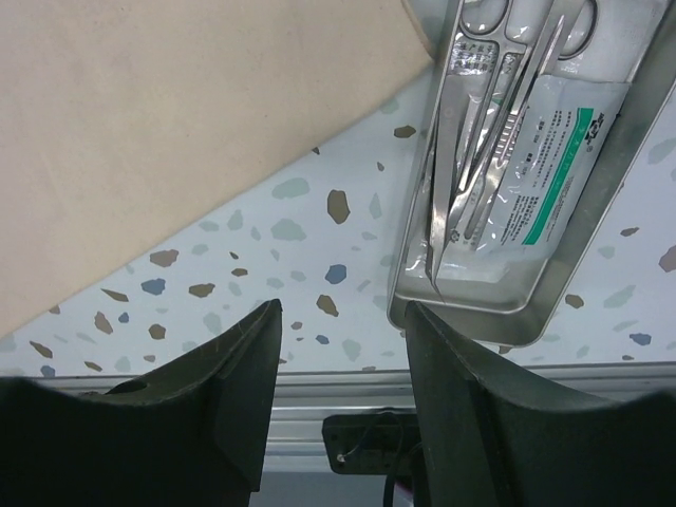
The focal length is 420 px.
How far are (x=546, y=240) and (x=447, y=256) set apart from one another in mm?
53

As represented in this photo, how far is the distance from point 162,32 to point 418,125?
0.406ft

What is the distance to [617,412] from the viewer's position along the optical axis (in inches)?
1.53

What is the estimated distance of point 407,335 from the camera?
14.5cm

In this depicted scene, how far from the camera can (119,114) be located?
20.5 centimetres

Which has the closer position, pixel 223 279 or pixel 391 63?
pixel 391 63

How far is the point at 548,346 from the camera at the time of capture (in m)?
0.274

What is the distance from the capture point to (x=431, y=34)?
0.584ft

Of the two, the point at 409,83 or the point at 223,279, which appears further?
the point at 223,279

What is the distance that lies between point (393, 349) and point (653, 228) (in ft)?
0.548

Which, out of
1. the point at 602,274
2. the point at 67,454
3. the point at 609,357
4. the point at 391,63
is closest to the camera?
the point at 67,454

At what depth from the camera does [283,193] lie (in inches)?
8.92

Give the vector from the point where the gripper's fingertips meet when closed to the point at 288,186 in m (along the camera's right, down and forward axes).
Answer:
(-0.030, -0.058, 0.074)

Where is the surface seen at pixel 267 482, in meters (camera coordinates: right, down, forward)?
(-0.075, 0.210, 0.391)

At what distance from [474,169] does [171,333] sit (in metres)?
0.229

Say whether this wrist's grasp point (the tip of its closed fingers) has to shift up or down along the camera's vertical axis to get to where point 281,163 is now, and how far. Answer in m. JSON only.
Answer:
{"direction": "up", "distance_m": 0.067}

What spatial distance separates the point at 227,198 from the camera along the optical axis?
0.226 meters

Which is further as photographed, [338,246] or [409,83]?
[338,246]

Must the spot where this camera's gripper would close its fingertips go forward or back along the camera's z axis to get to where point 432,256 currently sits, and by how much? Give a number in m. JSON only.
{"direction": "forward", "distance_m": 0.072}

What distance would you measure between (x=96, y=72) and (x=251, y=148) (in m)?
0.079

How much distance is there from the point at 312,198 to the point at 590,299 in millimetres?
178

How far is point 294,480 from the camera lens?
1.262ft

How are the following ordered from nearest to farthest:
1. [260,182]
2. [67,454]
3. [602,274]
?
[67,454], [260,182], [602,274]

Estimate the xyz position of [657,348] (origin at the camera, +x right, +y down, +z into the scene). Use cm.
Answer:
(20.4, 5.7, 26.8)

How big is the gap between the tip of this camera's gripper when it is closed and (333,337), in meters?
0.139

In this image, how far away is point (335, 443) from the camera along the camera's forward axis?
33.4 cm

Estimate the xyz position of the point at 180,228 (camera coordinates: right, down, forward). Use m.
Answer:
(-0.096, -0.018, 0.240)
